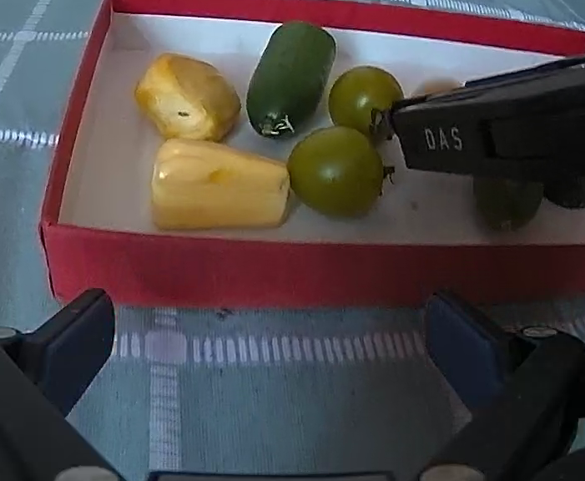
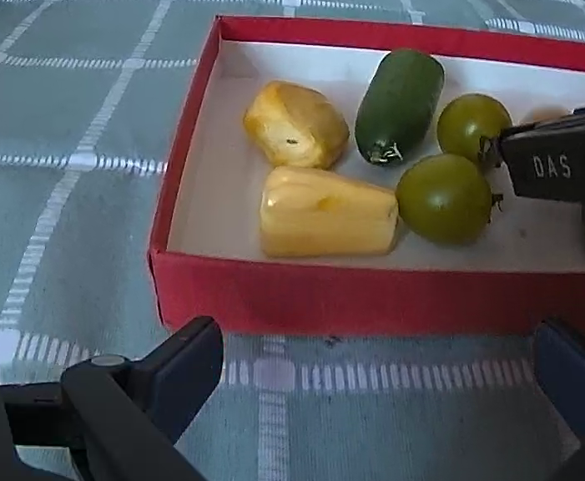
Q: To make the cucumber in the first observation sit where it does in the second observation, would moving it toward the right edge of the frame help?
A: yes
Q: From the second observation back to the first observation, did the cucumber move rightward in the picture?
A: no
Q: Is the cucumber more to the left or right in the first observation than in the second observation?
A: left
